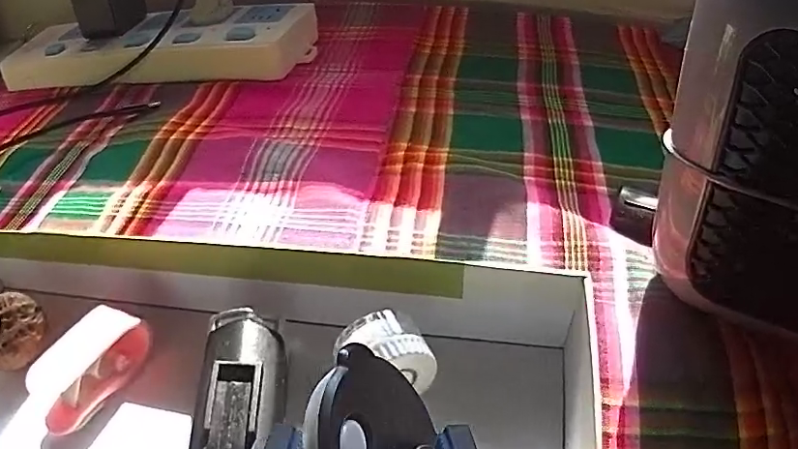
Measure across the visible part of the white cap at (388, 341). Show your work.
Real size ≈ 2.8 cm
Endpoints: (352, 323), (437, 366)
Size in pixels = √((437 − 352)² + (366 − 323)²) = 95 px
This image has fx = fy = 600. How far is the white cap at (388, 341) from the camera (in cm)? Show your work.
Depth = focal length × real size ÷ size in pixels = 600 × 2.8 ÷ 95 = 17.7 cm
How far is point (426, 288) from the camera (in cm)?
18.5
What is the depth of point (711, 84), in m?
0.146
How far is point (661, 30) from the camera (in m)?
0.379
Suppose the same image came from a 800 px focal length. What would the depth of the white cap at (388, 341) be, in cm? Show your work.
Depth = focal length × real size ÷ size in pixels = 800 × 2.8 ÷ 95 = 23.6 cm
